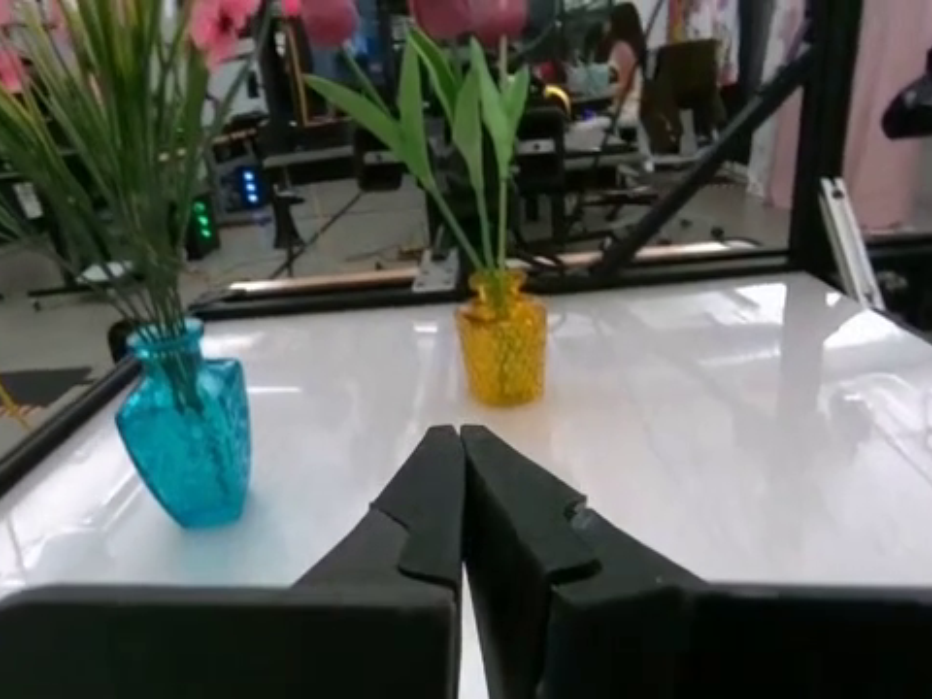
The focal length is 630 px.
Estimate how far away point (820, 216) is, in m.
0.669
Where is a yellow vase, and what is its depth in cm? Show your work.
Location: (499, 321)
Endpoints: (500, 272), (500, 404)
Apparent size = 404 - 272 = 132 px
Actual size ~ 10.6 cm
Distance from the camera = focal length * actual size / apparent size = 630 * 10.6 / 132 = 50.6 cm
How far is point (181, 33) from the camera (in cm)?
28.6
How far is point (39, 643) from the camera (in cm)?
3.5
